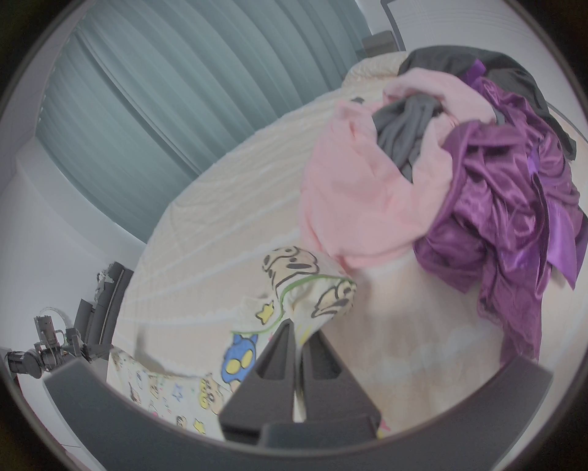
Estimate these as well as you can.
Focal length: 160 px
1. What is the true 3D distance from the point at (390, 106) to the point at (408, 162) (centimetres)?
Roughly 7.0 cm
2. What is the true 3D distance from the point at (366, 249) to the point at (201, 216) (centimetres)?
Roughly 44.8 cm
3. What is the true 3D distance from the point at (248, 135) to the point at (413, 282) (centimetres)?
Roughly 131.5 cm
